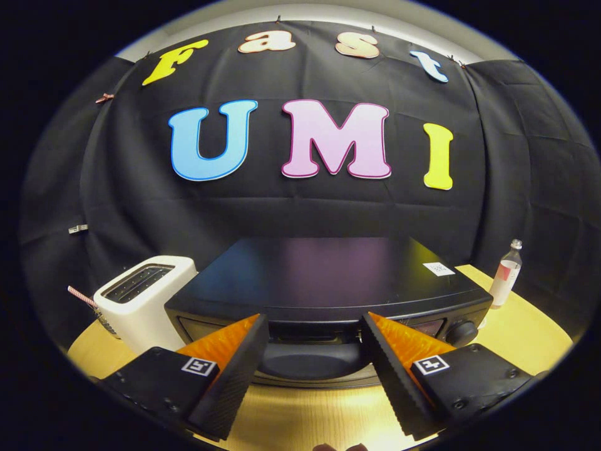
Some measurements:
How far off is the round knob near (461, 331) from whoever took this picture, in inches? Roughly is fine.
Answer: 5
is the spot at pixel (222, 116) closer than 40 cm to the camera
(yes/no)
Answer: no
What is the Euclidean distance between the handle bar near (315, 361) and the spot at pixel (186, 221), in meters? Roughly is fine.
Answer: 0.66
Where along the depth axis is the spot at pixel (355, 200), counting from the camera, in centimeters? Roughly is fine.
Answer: 64
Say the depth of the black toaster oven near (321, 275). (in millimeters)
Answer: 207
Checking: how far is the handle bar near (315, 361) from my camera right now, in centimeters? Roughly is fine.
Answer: 11
